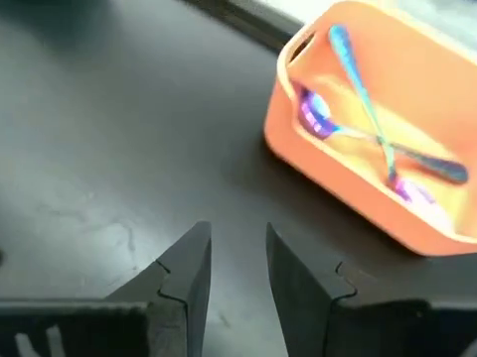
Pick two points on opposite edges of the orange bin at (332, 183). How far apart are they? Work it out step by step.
Physical size ≈ 15.2 cm
Opposite edges: (360, 214), (462, 50)
Apparent size = √((462 − 360)² + (214 − 50)²) = 193 px
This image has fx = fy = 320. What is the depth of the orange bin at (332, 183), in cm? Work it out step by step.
Distance = focal length × physical size ÷ apparent size = 320 × 15.2 ÷ 193 = 25.2 cm
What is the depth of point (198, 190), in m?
0.26
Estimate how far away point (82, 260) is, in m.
0.22
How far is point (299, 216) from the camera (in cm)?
25.8
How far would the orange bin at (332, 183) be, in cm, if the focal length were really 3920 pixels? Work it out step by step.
Distance = focal length × physical size ÷ apparent size = 3920 × 15.2 ÷ 193 = 308.7 cm
